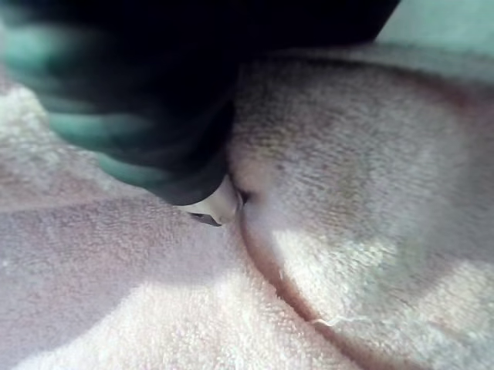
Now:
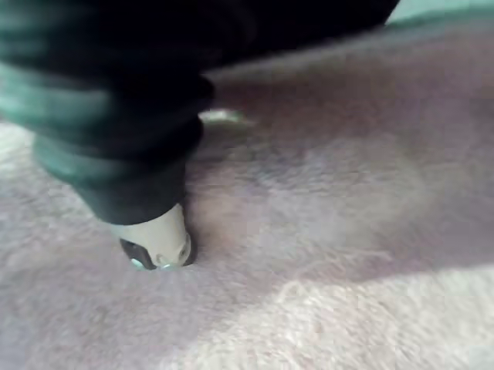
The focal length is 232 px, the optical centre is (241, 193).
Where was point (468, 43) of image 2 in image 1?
out of view
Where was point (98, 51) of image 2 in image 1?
on the gripper
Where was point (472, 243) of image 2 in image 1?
out of view
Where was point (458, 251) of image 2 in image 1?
out of view
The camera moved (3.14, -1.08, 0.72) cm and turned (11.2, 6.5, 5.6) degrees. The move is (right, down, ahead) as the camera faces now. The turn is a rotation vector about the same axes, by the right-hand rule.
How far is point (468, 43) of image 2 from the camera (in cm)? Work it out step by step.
Same point in image 1: out of view, so can't triangulate
Estimated depth ≈ 11.2 cm
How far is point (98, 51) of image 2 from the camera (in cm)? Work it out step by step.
Same point in image 1: it moves with the camera, so can't triangulate
Estimated depth ≈ 3.9 cm
